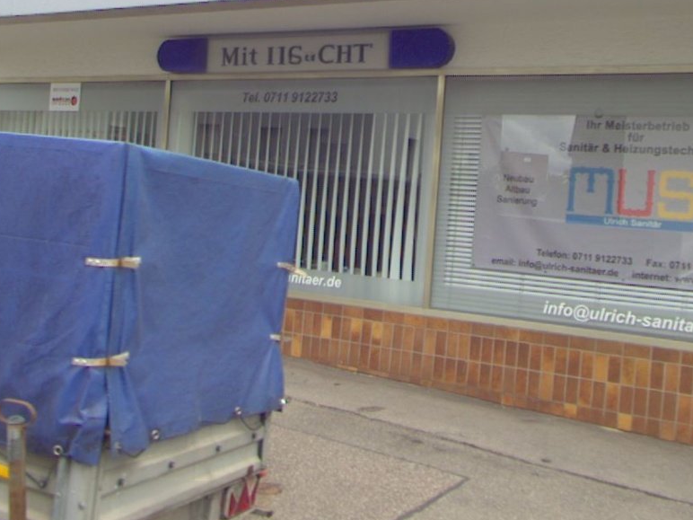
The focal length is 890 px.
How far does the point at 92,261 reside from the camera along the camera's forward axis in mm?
2540

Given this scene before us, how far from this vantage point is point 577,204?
691 centimetres

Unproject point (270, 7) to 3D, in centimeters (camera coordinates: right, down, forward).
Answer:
(-59, -187, 672)

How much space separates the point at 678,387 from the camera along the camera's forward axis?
650 centimetres

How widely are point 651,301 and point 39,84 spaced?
6.89 metres

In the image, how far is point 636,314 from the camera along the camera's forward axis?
6.68m

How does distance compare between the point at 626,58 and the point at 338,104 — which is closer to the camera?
the point at 626,58

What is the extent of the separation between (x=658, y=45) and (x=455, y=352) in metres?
2.77

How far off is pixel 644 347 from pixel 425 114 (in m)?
2.52

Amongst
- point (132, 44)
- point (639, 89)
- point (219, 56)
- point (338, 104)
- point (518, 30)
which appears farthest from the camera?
point (132, 44)

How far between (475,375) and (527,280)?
85 centimetres

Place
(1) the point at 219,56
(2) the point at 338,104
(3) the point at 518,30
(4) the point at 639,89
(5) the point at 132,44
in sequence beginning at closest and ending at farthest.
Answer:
1. (4) the point at 639,89
2. (3) the point at 518,30
3. (2) the point at 338,104
4. (1) the point at 219,56
5. (5) the point at 132,44

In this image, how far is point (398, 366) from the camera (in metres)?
7.59

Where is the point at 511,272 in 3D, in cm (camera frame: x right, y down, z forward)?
(132, 9, 719)

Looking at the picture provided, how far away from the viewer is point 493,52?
23.6ft

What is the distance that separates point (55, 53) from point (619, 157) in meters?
6.23

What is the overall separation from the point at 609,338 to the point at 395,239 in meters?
2.86

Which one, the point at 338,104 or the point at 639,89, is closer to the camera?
the point at 639,89

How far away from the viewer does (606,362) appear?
676cm

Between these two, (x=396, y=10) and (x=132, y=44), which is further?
(x=132, y=44)

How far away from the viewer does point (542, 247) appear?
7.04 meters

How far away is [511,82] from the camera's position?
710 centimetres

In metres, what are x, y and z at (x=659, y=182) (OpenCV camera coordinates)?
(2.31, -0.56, 6.61)
